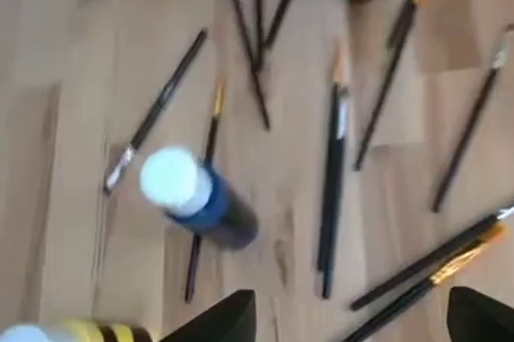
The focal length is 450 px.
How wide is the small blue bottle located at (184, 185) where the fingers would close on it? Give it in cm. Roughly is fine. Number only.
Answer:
3
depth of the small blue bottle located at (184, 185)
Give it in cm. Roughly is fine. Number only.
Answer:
20
